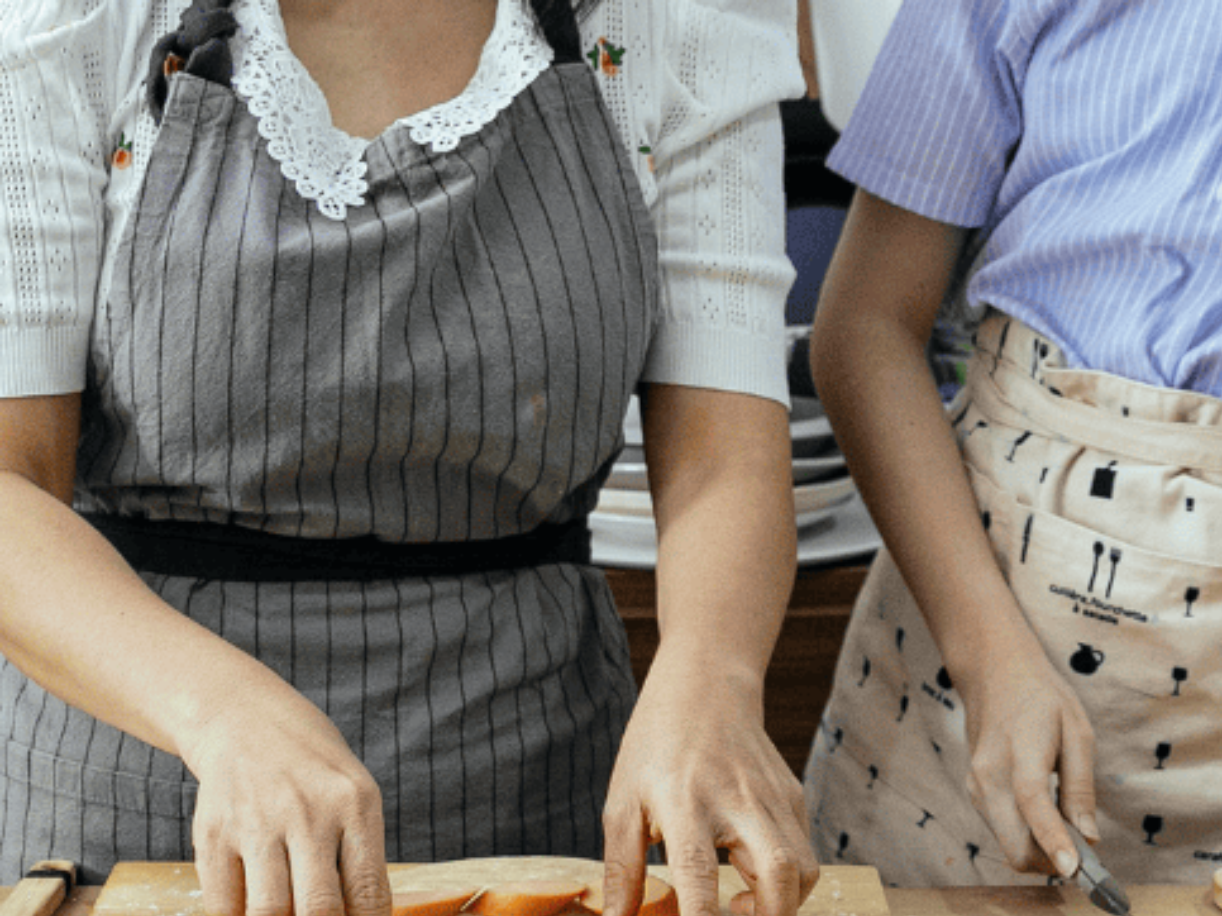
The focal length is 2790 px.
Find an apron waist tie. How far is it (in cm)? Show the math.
Pixel: (325, 555)
Edges: (87, 519), (588, 555)
Size in the image = √((588 - 87)² + (555 - 519)²) = 502 px
Actual size ≈ 26.4 cm
Distance = focal length × actual size / size in the image = 2790 × 26.4 / 502 = 146.7 cm
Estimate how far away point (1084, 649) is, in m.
1.629
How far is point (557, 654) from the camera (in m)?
1.560
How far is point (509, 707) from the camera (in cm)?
153.5
